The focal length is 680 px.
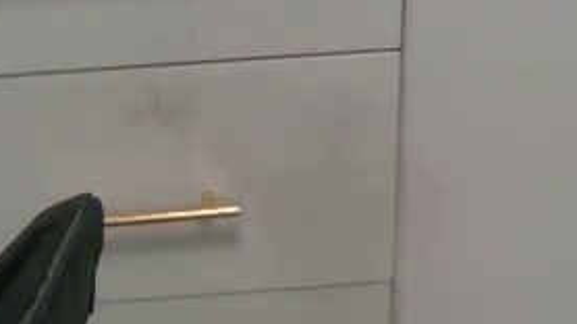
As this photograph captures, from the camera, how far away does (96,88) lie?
52.1 centimetres

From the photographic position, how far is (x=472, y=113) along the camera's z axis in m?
0.548

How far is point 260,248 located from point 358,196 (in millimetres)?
102

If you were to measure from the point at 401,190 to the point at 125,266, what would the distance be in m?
0.258

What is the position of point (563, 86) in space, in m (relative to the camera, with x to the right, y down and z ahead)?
(0.219, -0.059, 0.539)

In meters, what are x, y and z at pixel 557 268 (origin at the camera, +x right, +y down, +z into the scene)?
(0.265, 0.105, 0.651)

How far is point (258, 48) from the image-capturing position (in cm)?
50.9

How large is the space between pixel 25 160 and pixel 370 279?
32.1 cm

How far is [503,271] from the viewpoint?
2.121 ft

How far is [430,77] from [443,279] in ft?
0.716

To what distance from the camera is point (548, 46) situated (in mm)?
520

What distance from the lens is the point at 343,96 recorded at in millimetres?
533

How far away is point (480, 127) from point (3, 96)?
1.218 feet

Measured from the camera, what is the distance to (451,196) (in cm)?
59.3

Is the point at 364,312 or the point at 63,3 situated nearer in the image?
the point at 63,3

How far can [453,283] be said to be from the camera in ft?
2.137

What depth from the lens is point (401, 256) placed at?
62.9 cm

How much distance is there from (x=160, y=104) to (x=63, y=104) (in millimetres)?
73

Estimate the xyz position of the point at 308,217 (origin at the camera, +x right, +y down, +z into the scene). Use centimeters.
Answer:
(1.8, 4.9, 59.7)
